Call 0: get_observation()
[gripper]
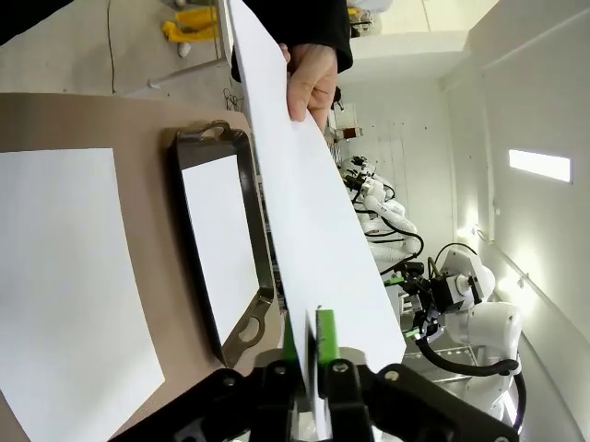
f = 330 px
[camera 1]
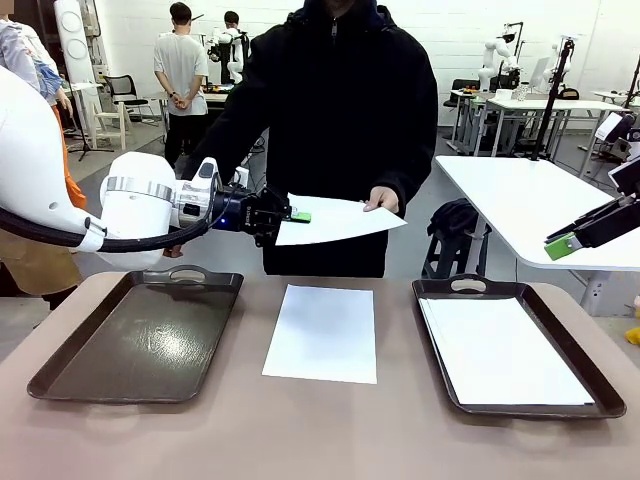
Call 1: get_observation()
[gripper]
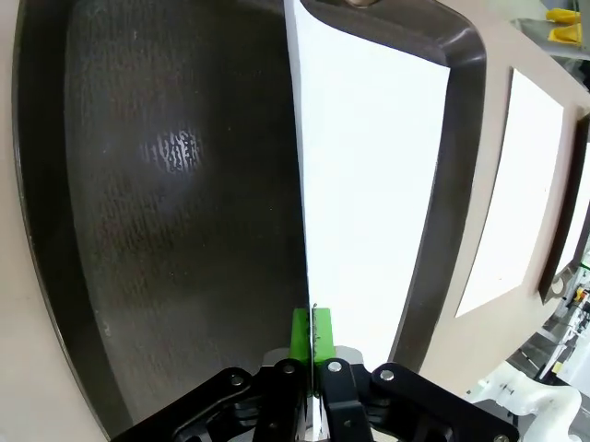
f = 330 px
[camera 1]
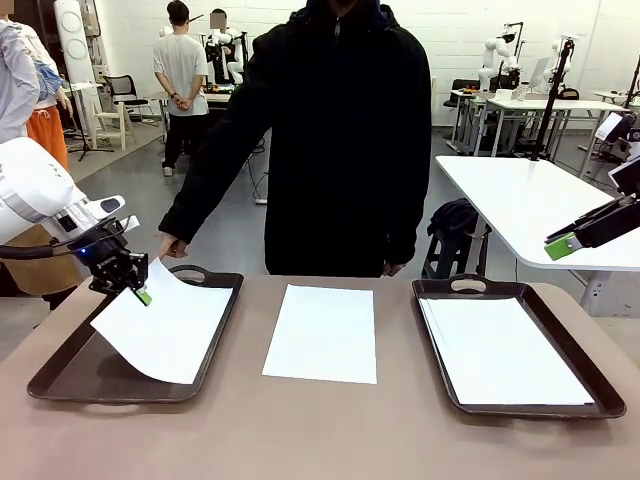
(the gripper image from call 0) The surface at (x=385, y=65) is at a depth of 3.25 m.
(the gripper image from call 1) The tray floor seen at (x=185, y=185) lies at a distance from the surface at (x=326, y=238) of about 0.09 m.
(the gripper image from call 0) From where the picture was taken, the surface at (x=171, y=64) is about 1.82 m away.
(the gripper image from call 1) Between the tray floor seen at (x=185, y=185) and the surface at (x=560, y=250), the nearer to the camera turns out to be the tray floor seen at (x=185, y=185).
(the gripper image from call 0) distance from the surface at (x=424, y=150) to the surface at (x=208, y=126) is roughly 3.93 m
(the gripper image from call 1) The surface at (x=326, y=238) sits 0.20 m from the camera.
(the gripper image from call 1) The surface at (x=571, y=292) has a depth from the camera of 1.73 m.
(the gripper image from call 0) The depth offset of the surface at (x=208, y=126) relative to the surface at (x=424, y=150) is -3.41 m.
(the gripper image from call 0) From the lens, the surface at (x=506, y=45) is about 2.21 m away.
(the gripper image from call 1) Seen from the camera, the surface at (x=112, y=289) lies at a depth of 0.15 m.
